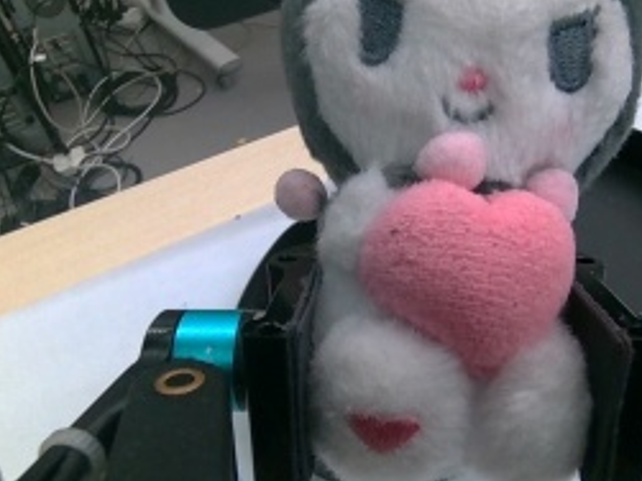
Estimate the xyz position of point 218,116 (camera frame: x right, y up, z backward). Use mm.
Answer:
(-261, 322, -1491)

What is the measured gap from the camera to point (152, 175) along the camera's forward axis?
4.479 ft

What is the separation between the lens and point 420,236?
0.07 meters

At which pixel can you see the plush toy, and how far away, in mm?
(456,228), 65 mm

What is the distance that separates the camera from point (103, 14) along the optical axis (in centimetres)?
178.1

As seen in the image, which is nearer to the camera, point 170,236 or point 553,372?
point 553,372

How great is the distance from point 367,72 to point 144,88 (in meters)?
1.62

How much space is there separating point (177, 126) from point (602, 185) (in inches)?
50.10

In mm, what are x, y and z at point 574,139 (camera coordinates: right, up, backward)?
(33, 13, -69)

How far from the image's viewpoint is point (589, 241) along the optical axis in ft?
1.07

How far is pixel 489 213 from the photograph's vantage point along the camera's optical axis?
0.216 ft

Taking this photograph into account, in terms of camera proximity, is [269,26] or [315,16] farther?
[269,26]

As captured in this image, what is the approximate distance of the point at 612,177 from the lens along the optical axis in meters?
0.36

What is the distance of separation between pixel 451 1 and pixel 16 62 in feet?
4.70

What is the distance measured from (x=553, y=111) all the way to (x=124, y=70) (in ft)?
5.65

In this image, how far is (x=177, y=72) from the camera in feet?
5.30

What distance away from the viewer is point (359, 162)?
7.6 cm
